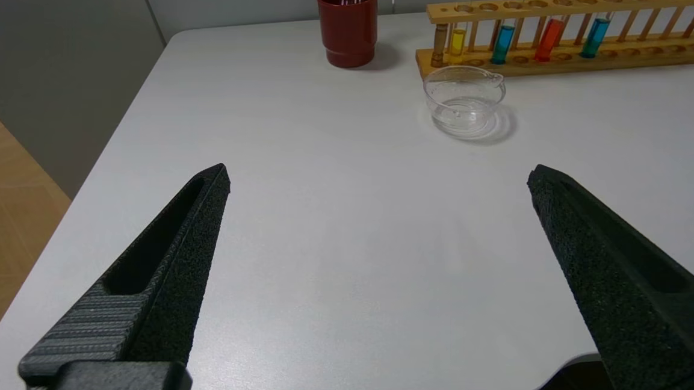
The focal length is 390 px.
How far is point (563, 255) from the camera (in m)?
0.105
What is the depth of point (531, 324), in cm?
27.7
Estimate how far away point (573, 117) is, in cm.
44.2
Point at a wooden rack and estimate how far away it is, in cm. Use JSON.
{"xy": [690, 46], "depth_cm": 50.8}
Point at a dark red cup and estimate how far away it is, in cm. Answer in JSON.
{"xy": [348, 20], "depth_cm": 49.3}
